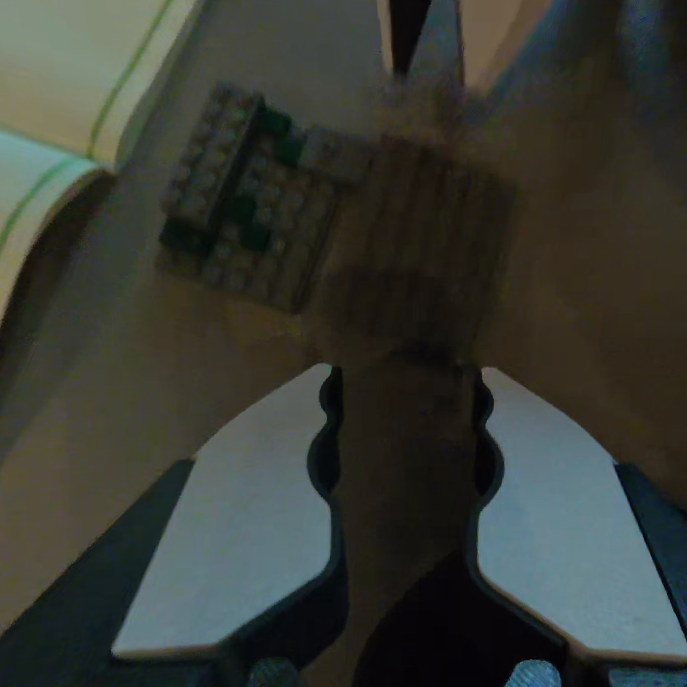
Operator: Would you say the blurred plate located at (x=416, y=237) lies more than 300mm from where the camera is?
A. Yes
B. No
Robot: B.
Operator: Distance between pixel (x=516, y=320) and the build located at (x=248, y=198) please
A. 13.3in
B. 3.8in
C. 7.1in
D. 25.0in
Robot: B.
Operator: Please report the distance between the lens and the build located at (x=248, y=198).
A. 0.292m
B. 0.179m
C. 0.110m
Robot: B.
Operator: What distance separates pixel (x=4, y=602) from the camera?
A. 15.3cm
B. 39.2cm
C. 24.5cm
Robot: A.
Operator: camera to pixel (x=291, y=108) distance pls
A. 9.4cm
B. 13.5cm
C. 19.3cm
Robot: C.
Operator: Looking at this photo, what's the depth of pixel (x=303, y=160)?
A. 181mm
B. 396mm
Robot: A.
